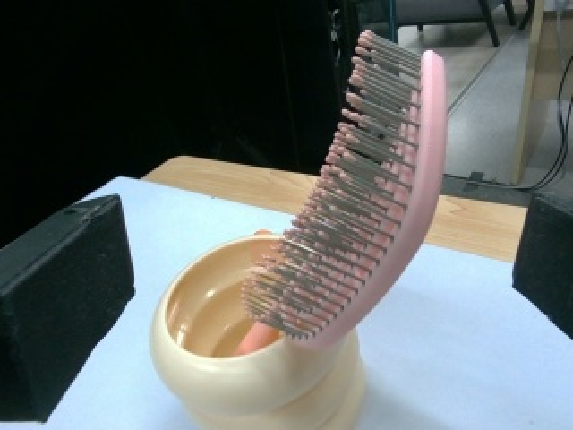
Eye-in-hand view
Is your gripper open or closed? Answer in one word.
Open
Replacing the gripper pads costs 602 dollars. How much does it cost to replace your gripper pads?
602 dollars
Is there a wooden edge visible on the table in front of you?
Yes, there is.
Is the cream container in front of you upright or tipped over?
It's upright.
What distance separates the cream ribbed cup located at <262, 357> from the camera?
about 16.4 centimeters
